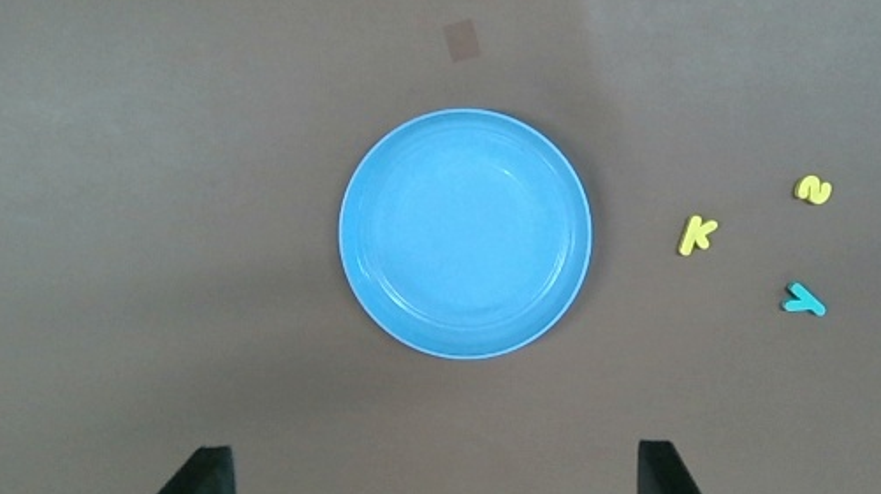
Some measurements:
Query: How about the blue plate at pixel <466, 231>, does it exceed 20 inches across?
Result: nope
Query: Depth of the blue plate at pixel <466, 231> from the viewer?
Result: about 21.7 inches
